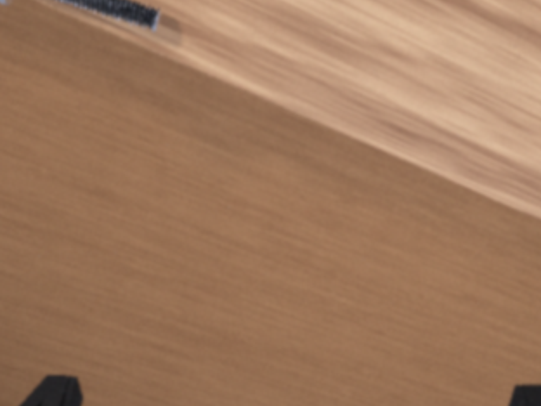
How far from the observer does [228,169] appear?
4.073 ft

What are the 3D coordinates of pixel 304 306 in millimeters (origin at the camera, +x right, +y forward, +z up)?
(67, 1444, -204)

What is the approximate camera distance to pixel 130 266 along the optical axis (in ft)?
4.574

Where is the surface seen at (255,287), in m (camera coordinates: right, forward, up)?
(-0.028, 1.416, -0.163)

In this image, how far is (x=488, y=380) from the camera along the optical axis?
1569 millimetres

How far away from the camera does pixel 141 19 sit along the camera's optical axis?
327 millimetres

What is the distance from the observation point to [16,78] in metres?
1.150

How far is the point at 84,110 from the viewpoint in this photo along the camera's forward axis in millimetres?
1180

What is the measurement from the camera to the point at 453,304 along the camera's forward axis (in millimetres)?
1425

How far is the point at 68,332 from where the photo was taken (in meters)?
1.520

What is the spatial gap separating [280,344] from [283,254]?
25.5 centimetres

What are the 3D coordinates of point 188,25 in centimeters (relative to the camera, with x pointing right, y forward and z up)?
(-3.9, 34.8, 8.4)

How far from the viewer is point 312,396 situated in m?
1.626
